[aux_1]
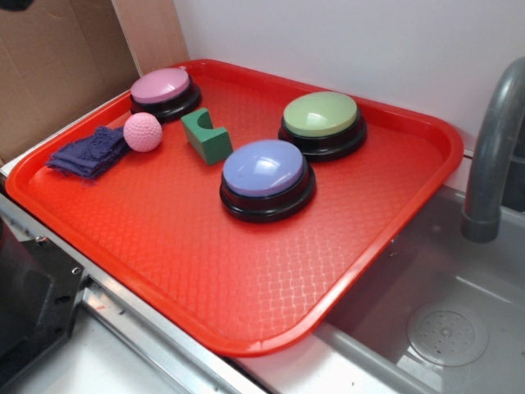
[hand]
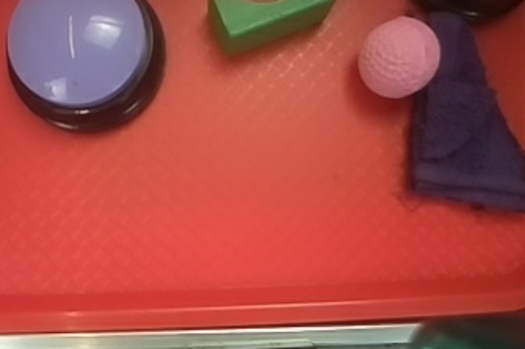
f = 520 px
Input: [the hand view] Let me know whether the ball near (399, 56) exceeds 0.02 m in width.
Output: yes
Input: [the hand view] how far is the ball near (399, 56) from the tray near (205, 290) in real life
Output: 0.16 m
